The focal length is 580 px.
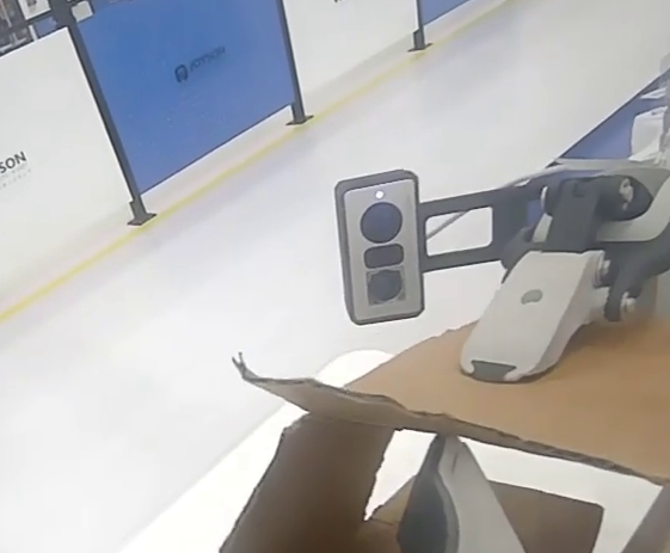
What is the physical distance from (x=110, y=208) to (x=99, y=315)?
3.305 feet

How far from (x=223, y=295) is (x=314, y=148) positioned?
1.544 m

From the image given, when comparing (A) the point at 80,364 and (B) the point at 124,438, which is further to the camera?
(A) the point at 80,364

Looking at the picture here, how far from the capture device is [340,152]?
3601 mm

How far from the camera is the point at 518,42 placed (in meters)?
4.527

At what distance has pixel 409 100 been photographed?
408.5 centimetres

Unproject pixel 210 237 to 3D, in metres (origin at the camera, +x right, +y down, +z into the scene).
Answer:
(-0.625, -0.218, 3.043)

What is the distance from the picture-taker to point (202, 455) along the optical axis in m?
1.652

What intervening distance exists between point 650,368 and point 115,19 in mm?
3523

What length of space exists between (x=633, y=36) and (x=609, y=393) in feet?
14.507

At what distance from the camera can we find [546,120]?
3297mm

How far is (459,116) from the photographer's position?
363.9 centimetres

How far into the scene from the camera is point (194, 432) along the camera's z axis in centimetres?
175.5

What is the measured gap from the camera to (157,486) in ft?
5.139

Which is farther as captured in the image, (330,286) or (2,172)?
(2,172)

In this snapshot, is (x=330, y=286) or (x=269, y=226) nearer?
(x=330, y=286)

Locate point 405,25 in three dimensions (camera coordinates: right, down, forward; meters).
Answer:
(0.446, -1.738, 4.794)
